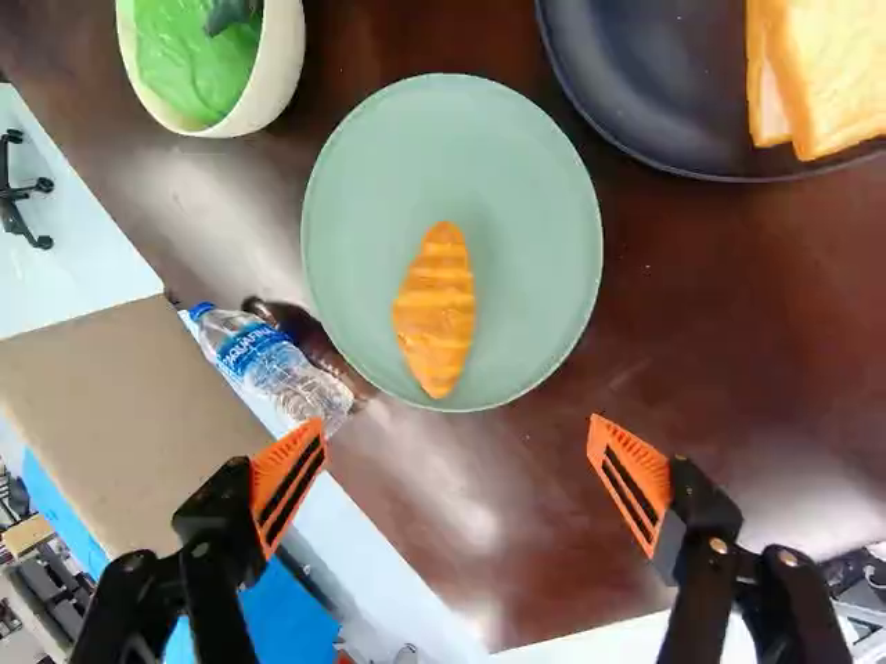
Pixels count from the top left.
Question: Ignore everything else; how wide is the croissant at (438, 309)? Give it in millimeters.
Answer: about 65 mm

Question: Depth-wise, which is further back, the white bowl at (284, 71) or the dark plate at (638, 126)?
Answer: the white bowl

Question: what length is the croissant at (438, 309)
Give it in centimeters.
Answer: about 14.0 cm

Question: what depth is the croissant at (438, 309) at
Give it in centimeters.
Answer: about 24.7 cm

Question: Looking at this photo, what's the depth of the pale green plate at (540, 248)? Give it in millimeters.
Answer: about 245 mm

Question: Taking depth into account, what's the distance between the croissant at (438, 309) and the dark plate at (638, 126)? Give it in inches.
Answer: about 6.7 in

